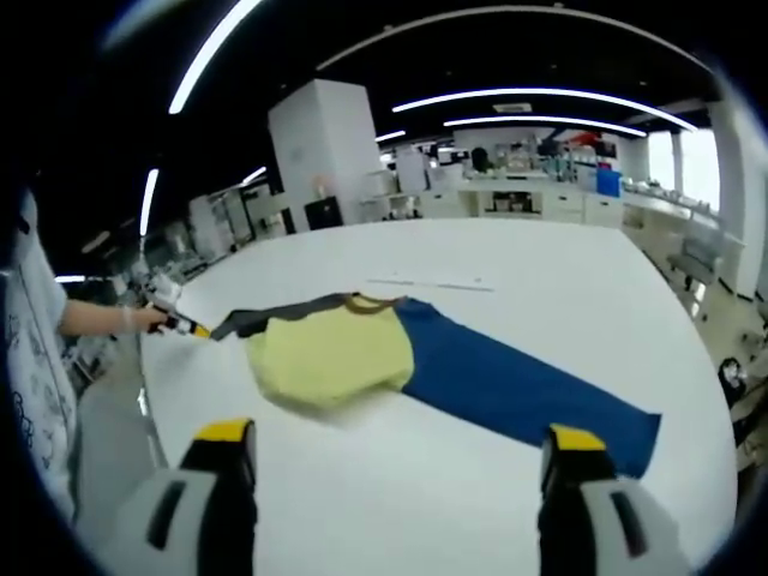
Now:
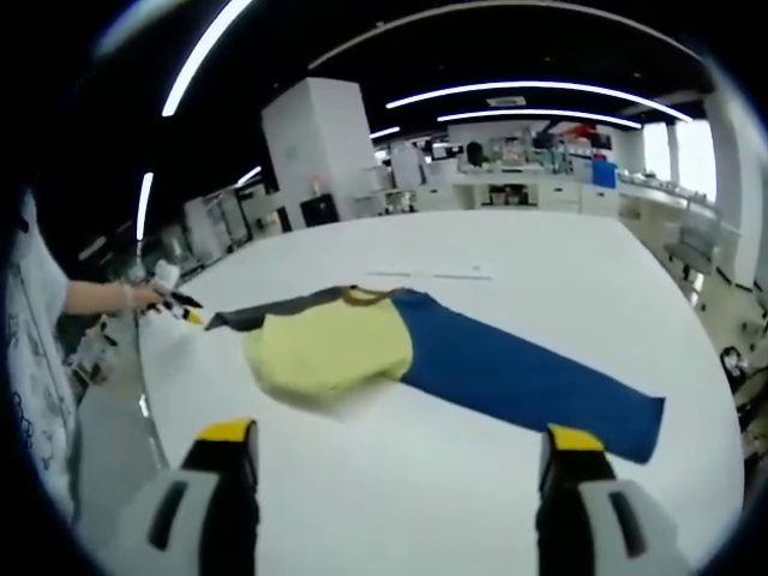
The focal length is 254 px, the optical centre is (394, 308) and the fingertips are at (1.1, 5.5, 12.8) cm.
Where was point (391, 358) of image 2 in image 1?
[393, 369]
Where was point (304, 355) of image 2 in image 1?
[306, 363]
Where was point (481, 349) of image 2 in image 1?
[482, 362]
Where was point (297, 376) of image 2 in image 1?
[299, 384]
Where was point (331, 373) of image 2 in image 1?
[333, 383]
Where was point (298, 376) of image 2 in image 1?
[300, 384]
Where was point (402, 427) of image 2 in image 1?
[403, 438]
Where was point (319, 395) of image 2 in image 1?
[322, 404]
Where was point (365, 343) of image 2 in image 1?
[367, 353]
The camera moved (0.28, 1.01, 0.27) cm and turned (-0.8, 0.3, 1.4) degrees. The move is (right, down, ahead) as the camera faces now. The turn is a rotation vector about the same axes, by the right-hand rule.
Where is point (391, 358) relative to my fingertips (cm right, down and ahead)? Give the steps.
Match in image 1: (393, 369)
Lens distortion: small
Corrected for the turn = (393, 369) rotated by (0.8, -0.3, -1.4) degrees = (393, 365)
Shift in y = 365 - 358 = 7 px, too small to triangulate
Depth by eye ≈ 31.3 cm
Right of the camera = (x - centre x) * depth / focal length = (391 - 394) * 31.3 / 254 = -0.4 cm
Down from the camera = (y - centre y) * depth / focal length = (358 - 308) * 31.3 / 254 = 6.2 cm
From the fingertips = (right, down, depth) - fingertips = (-0.4, 6.2, 31.3) - (1.1, 5.5, 12.8) = (-1.5, 0.7, 18.5) cm
Would closing now pinch that exact spot? no
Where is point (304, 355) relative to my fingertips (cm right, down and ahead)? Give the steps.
Match in image 1: (306, 363)
Lens distortion: small
Corrected for the turn = (306, 363) rotated by (0.8, -0.3, -1.4) degrees = (306, 362)
Shift in y = 362 - 355 = 7 px, too small to triangulate
Depth by eye ≈ 31.7 cm
Right of the camera ≈ -12.0 cm
Down from the camera ≈ 6.2 cm
From the fingertips = (right, down, depth) - fingertips = (-12.0, 6.2, 31.7) - (1.1, 5.5, 12.8) = (-13.1, 0.7, 18.9) cm
Would closing now pinch that exact spot? no
